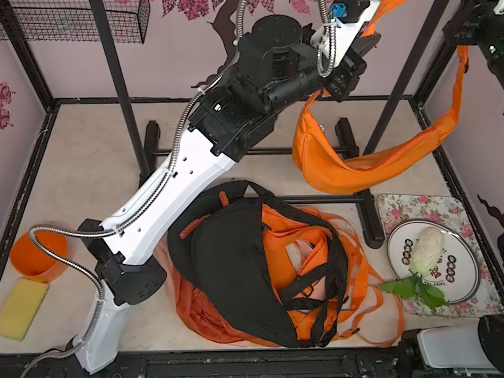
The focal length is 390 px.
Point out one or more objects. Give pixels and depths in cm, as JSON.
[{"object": "black bag on pile", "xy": [271, 267], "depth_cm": 86.5}, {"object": "black wire basket", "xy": [44, 12], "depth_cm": 123.5}, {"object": "white artificial flower", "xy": [427, 252], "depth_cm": 86.6}, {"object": "orange bags pile", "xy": [241, 269], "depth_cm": 77.4}, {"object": "black base rail", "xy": [349, 374], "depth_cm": 75.9}]
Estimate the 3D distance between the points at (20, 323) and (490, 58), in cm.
94.2
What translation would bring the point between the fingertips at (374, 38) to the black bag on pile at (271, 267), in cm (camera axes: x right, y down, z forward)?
-11.1, 43.1, 30.1
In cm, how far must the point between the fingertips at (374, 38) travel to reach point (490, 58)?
15.1
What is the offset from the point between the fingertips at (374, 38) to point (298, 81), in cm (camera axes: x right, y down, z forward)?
-12.4, 7.2, -7.0
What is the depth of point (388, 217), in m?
0.97
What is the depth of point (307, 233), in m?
0.91
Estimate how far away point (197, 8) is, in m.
1.04
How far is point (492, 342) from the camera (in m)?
0.46
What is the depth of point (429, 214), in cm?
97.4
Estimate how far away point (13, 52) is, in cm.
107.5
